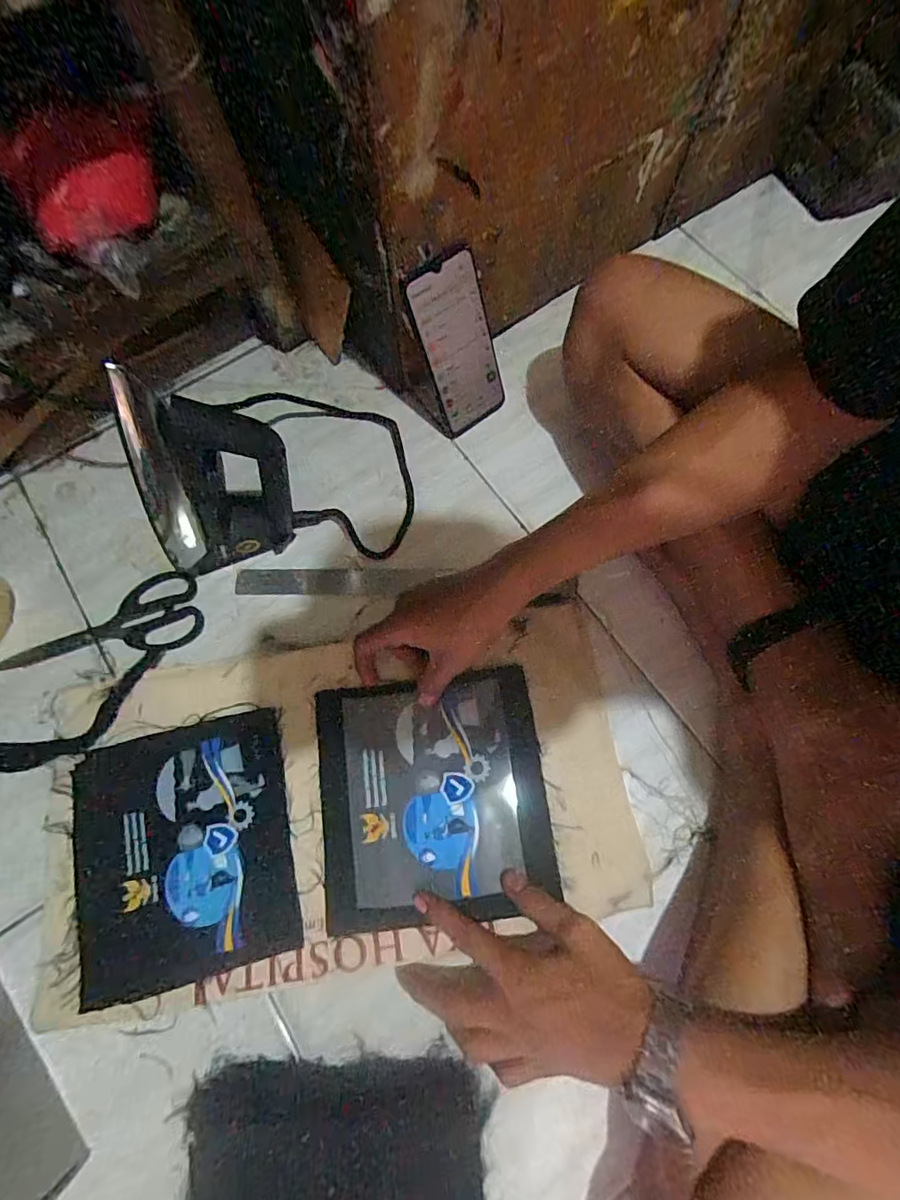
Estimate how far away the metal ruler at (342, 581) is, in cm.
50.3
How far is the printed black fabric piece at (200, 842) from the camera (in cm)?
41.3
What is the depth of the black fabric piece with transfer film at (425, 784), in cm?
41.1
